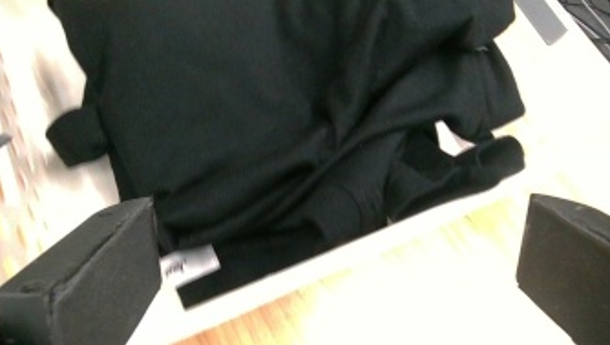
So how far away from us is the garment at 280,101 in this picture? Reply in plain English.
Approximately 8.0 inches.
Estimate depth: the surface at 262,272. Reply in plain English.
Looks like 7.0 inches.
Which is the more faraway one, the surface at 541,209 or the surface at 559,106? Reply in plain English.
I think the surface at 559,106.
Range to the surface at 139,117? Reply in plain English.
Looks like 7.0 inches.
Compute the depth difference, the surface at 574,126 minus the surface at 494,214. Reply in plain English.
My estimate is 2.4 inches.
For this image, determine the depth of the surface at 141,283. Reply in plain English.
3.1 inches, roughly.
